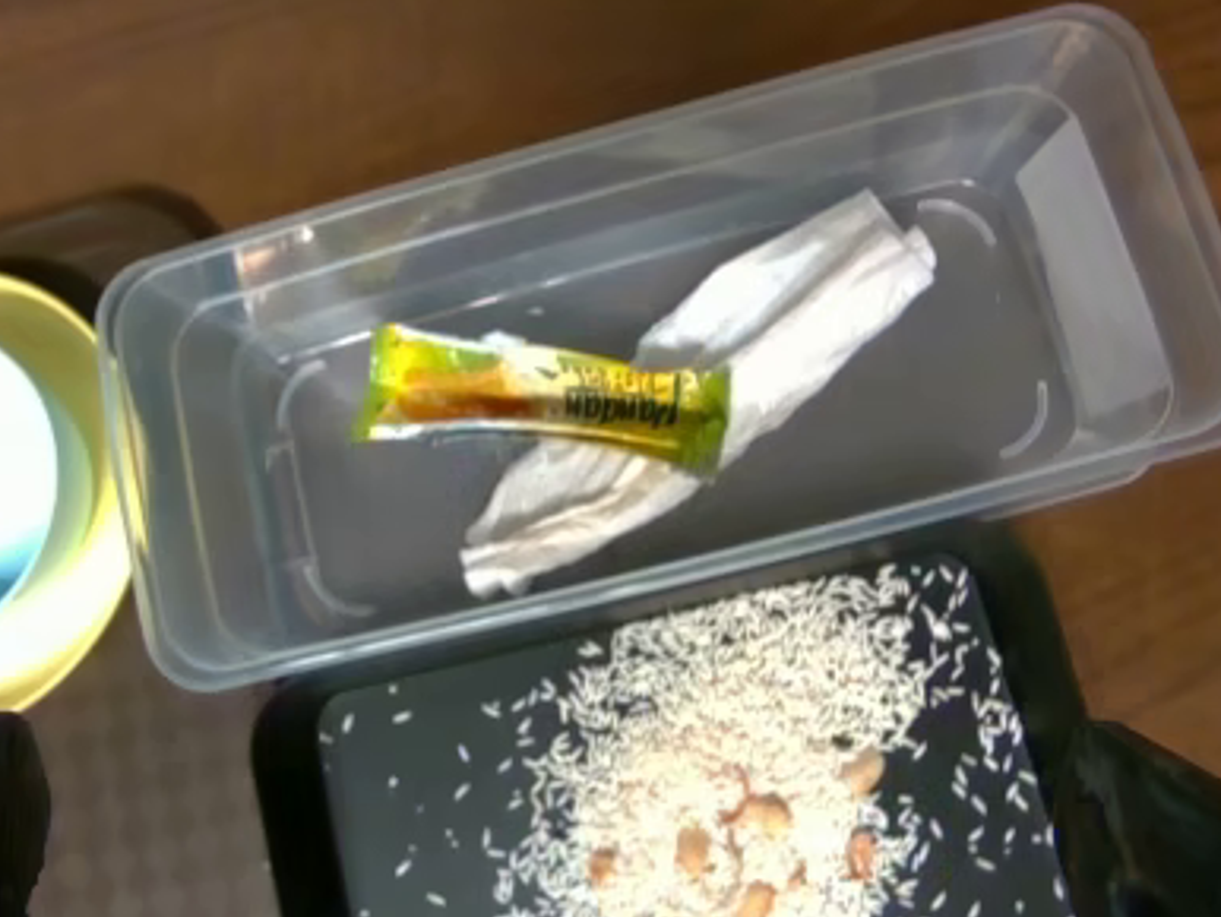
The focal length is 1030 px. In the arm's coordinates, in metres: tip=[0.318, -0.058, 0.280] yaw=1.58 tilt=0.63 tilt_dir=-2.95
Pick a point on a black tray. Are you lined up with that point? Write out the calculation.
Black tray: pixel (327, 814)
Spot straight below the gripper: (646, 679)
Gap right in the image ≈ -0.118 m
Gap up in the image ≈ -0.051 m
Image right, in the arm's axes = (cos(yaw), sin(yaw)) = (cos(1.58), sin(1.58)) = (-0.009, 1.000)
Image up, in the arm's axes = (-sin(yaw), cos(yaw)) = (-1.000, -0.009)
Move = gap right × image right + gap up × image up = -0.118 × (-0.009, 1.000) + (-0.051) × (-1.000, -0.009) = (0.052, -0.118) m
Target = tip + move = (0.318, -0.058) + (0.052, -0.118) = (0.370, -0.176) m
Distance to move = √(0.052² + (-0.118)²) = 0.129 m
Lined up (within 0.02 m)? 0.129 ≥ 0.02, so no
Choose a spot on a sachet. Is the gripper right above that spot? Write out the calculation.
Sachet: pixel (545, 396)
Spot straight below the gripper: (646, 679)
Gap right in the image ≈ -0.034 m
Gap up in the image ≈ 0.098 m
Image right, in the arm's axes = (cos(yaw), sin(yaw)) = (cos(1.58), sin(1.58)) = (-0.009, 1.000)
Image up, in the arm's axes = (-sin(yaw), cos(yaw)) = (-1.000, -0.009)
Move = gap right × image right + gap up × image up = -0.034 × (-0.009, 1.000) + 0.098 × (-1.000, -0.009) = (-0.098, -0.035) m
Target = tip + move = (0.318, -0.058) + (-0.098, -0.035) = (0.220, -0.093) m
Distance to move = √((-0.098)² + (-0.035)²) = 0.104 m
Lined up (within 0.02 m)? 0.104 ≥ 0.02, so no
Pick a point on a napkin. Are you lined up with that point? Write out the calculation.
Napkin: pixel (738, 387)
Spot straight below the gripper: (646, 679)
Gap right in the image ≈ 0.034 m
Gap up in the image ≈ 0.101 m
Image right, in the arm's axes = (cos(yaw), sin(yaw)) = (cos(1.58), sin(1.58)) = (-0.009, 1.000)
Image up, in the arm's axes = (-sin(yaw), cos(yaw)) = (-1.000, -0.009)
Move = gap right × image right + gap up × image up = 0.034 × (-0.009, 1.000) + 0.101 × (-1.000, -0.009) = (-0.101, 0.033) m
Target = tip + move = (0.318, -0.058) + (-0.101, 0.033) = (0.217, -0.025) m
Distance to move = √((-0.101)² + 0.033²) = 0.106 m
Lined up (within 0.02 m)? 0.106 ≥ 0.02, so no
